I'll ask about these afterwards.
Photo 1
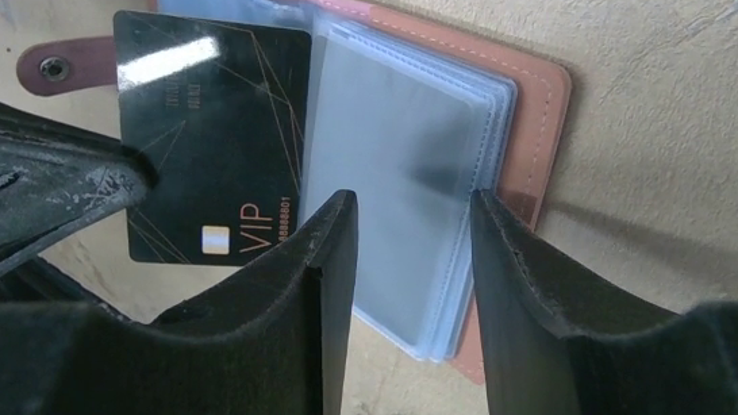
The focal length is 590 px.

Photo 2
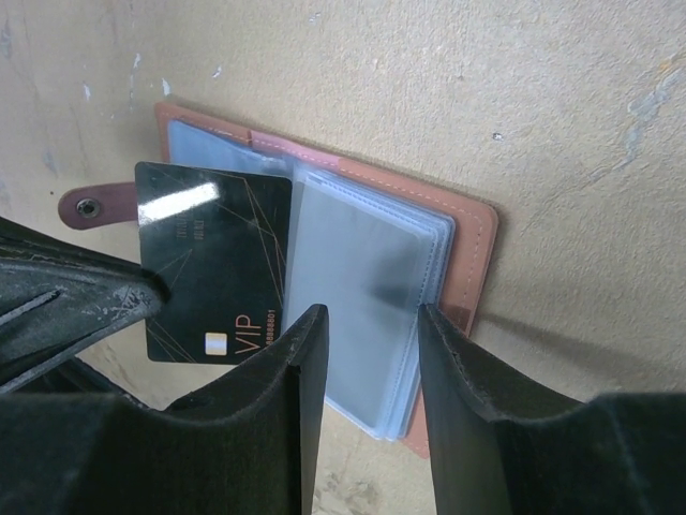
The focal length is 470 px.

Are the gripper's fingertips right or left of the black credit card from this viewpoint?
right
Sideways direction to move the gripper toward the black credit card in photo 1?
left
